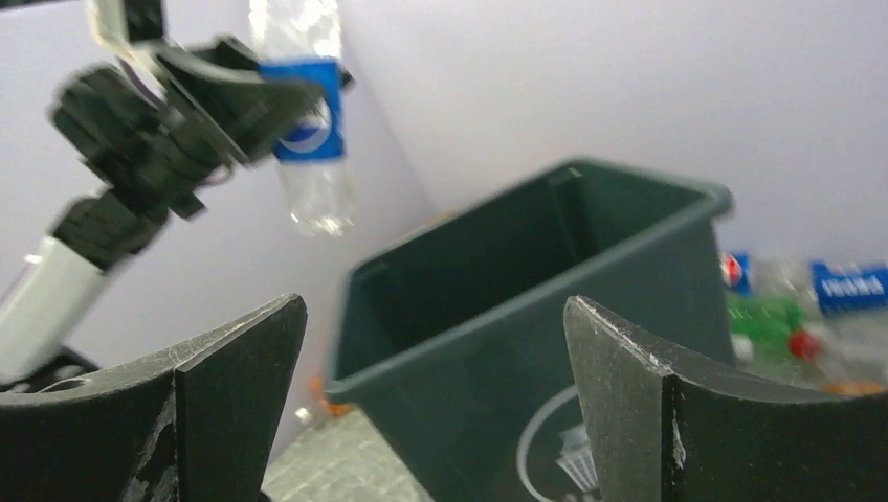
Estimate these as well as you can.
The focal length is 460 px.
Operator: Report fingertip-to-large dark green-grey plastic bin @ (448, 365) range. Use inches. Return JSON.
Robot: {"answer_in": 6.4}
